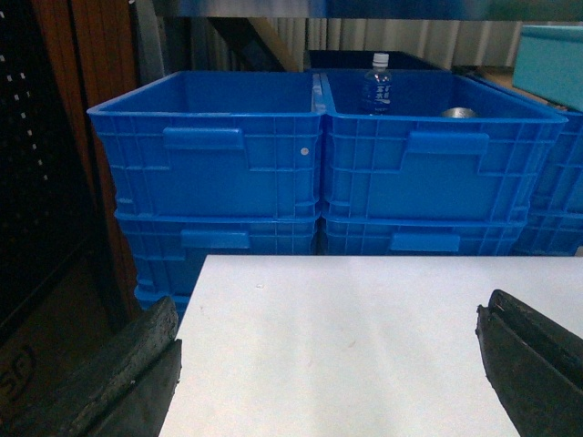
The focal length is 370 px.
Looking through the camera, the spot at pixel x=263, y=351 is about 40.6cm away.
From the viewpoint of this photo, the spot at pixel x=191, y=126 is 47.4cm away.
The distance from the spot at pixel x=225, y=342 to the spot at pixel x=191, y=126 is 27.4cm.
